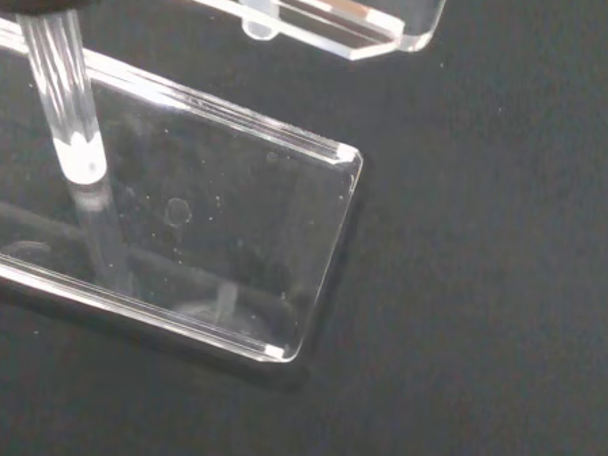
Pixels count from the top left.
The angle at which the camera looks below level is 65 degrees.
